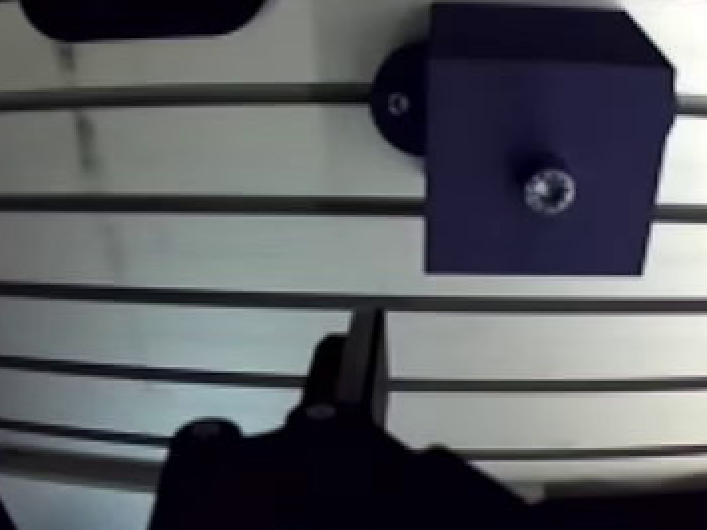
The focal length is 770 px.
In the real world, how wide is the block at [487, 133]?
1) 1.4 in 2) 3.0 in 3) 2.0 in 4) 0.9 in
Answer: 2) 3.0 in
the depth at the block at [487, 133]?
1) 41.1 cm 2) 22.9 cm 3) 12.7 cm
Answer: 2) 22.9 cm
